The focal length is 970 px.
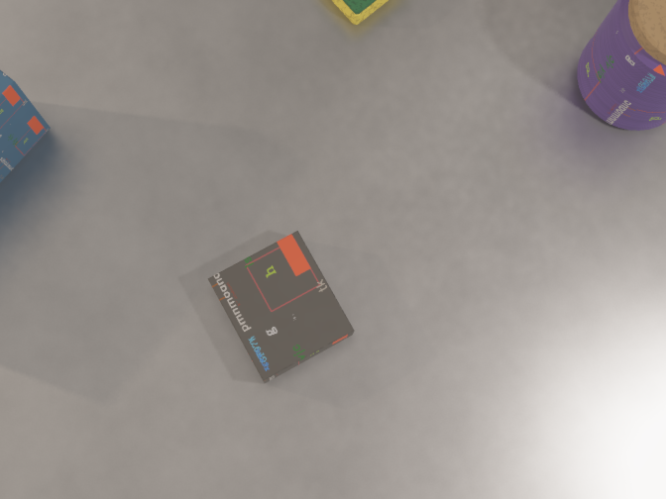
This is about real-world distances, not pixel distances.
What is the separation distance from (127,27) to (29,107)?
114mm

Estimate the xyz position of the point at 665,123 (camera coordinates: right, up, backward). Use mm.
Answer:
(254, 97, -744)

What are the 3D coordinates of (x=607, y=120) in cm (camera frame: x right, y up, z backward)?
(20.7, 9.8, -73.4)

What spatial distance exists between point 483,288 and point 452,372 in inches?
2.61

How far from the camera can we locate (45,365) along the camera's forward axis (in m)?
0.691

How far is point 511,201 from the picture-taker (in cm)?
72.8

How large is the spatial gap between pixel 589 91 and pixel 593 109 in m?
0.016

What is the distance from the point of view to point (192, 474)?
679 mm

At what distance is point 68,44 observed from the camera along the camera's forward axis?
74.2 centimetres

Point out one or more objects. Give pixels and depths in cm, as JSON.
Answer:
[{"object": "box", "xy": [280, 306], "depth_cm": 67.7}]

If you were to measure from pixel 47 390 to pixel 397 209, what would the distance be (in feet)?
0.939

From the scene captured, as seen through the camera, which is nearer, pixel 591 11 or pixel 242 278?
pixel 242 278

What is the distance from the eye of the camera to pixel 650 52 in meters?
0.631

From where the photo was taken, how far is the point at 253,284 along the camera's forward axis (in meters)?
0.680

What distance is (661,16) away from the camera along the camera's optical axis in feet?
2.049

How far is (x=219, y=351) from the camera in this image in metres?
0.697
